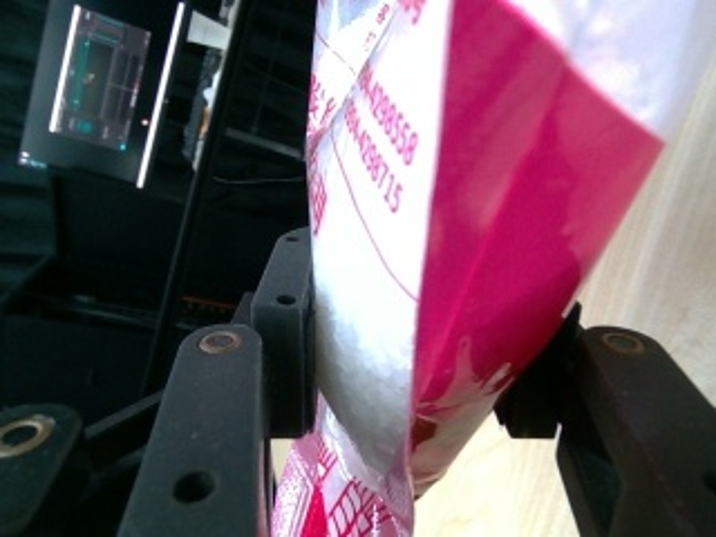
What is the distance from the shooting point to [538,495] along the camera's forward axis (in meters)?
0.217

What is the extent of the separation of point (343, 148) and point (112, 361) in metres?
2.543

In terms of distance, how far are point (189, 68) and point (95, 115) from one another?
24.64 inches

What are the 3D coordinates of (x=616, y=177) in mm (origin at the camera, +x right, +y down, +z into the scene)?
(31, -11, 57)

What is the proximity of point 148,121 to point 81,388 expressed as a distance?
1.528 meters

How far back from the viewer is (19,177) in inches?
113.43

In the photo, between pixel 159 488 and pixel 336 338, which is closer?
pixel 159 488

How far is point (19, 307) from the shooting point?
7.325ft

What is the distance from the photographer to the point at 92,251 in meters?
2.660

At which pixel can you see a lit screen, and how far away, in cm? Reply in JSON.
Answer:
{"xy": [97, 90], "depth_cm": 279.8}

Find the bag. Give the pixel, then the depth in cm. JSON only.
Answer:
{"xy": [473, 224], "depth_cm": 5.7}

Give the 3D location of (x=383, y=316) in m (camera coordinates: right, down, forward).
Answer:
(0.003, 0.006, 0.064)

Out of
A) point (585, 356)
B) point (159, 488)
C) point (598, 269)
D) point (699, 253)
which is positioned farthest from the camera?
point (598, 269)

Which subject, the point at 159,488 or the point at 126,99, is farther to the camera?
the point at 126,99

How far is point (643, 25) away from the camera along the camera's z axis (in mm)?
50

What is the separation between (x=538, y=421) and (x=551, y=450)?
152 mm

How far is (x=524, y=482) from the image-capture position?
225mm

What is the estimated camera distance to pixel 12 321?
213.3 cm

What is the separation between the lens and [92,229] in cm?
263.2
